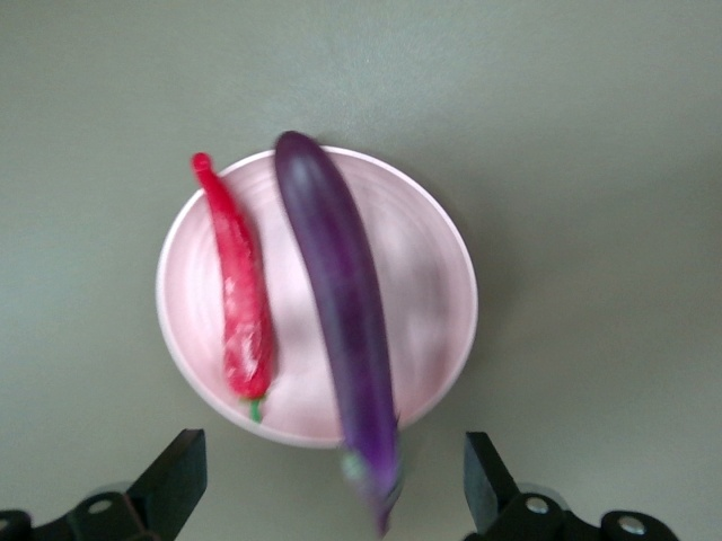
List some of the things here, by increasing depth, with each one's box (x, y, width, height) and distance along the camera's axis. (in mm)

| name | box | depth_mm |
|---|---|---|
| purple eggplant | [274, 132, 128, 403] | 215 |
| red chili pepper | [192, 153, 82, 269] | 275 |
| pink plate | [157, 148, 321, 299] | 276 |

